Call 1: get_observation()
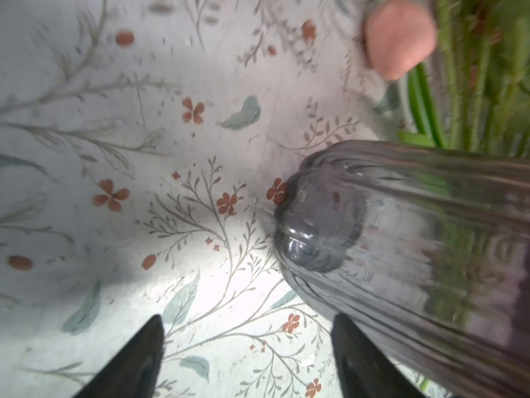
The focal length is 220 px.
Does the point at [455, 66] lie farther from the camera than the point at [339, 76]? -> yep
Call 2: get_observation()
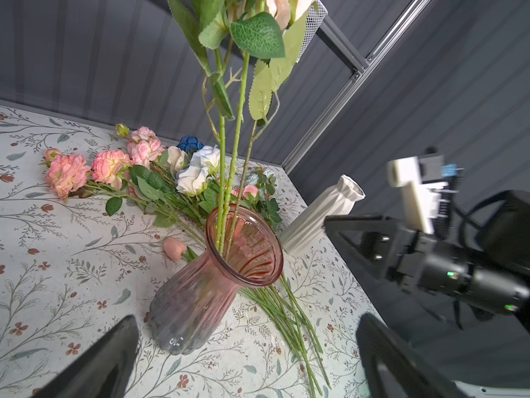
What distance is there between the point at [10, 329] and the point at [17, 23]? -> roughly 47.2cm
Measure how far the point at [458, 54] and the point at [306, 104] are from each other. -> roughly 42.7cm
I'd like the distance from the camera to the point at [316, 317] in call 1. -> roughly 18.4cm
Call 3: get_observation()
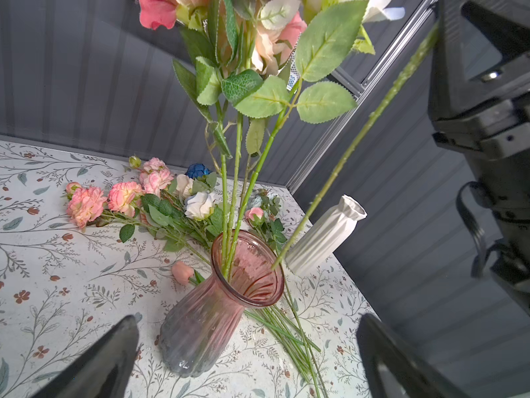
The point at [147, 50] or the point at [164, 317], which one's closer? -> the point at [164, 317]
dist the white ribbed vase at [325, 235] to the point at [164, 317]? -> roughly 39.7cm
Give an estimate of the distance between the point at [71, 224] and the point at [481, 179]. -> roughly 55.9cm
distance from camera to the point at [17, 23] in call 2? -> roughly 36.0cm
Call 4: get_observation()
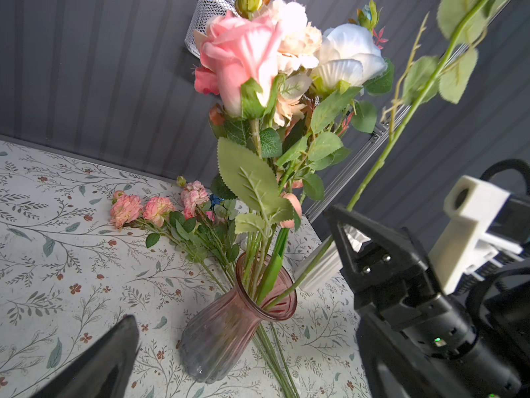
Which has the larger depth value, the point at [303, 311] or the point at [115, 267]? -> the point at [303, 311]
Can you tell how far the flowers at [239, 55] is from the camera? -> roughly 13.6cm
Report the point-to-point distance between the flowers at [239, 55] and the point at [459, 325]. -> roughly 26.9cm
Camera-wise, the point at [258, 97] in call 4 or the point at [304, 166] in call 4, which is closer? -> the point at [258, 97] in call 4
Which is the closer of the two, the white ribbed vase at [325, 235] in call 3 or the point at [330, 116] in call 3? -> the point at [330, 116] in call 3
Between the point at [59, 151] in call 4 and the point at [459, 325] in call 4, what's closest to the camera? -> the point at [459, 325] in call 4
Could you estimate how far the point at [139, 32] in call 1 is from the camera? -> roughly 9.4cm
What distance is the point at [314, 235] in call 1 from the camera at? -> roughly 11.0cm
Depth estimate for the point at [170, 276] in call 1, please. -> roughly 11.8cm
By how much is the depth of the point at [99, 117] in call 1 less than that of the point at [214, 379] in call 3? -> 26.0cm
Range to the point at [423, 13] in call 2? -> roughly 73.0cm
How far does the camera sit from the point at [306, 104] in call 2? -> roughly 84.8cm
